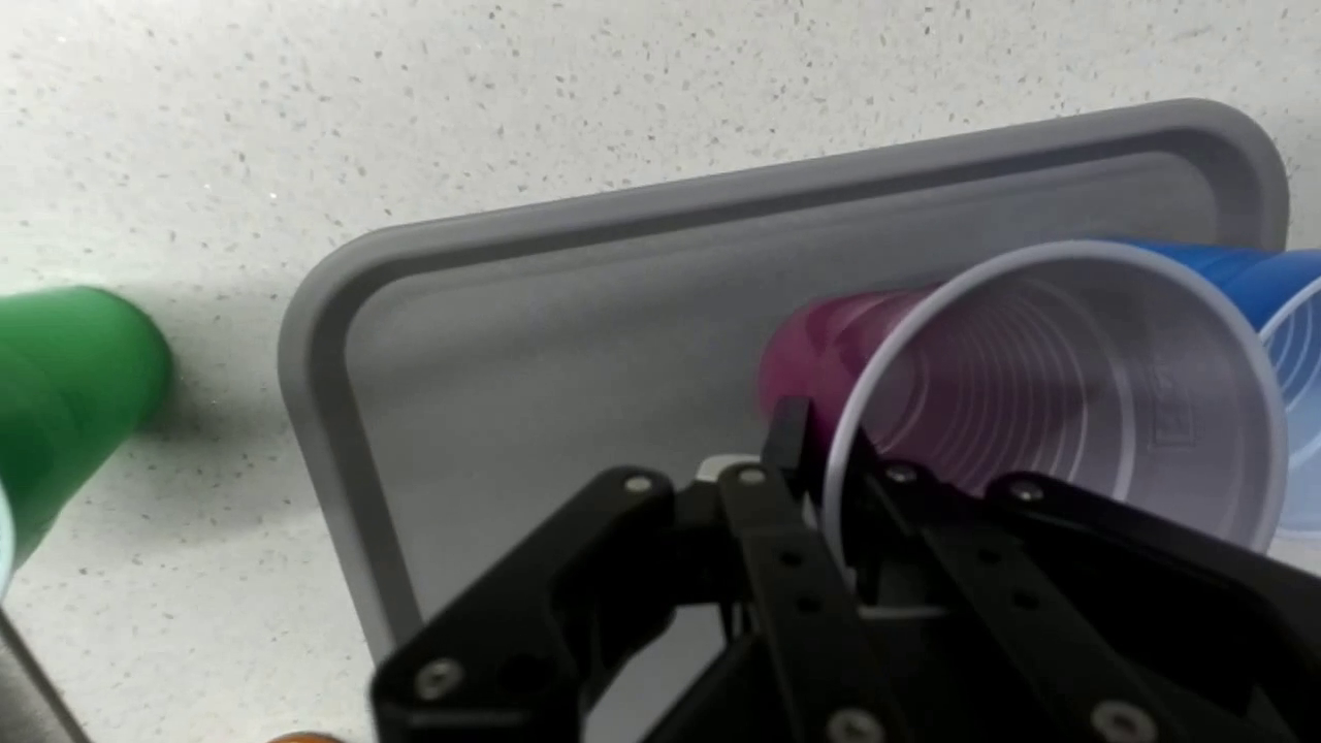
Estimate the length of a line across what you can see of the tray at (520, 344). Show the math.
Actual size: about 34.9 cm
Edge pixels: (311, 473), (1114, 110)
Size in pixels = sqrt((1114 - 311)^2 + (473 - 110)^2) = 881 px
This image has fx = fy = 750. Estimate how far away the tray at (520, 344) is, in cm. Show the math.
Depth = focal length * actual size / size in pixels = 750 * 34.9 / 881 = 29.7 cm
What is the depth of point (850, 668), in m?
0.08
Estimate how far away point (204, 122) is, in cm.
26.9
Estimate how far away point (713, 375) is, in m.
0.32
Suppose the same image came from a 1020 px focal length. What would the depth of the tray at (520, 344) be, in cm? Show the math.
Depth = focal length * actual size / size in pixels = 1020 * 34.9 / 881 = 40.4 cm
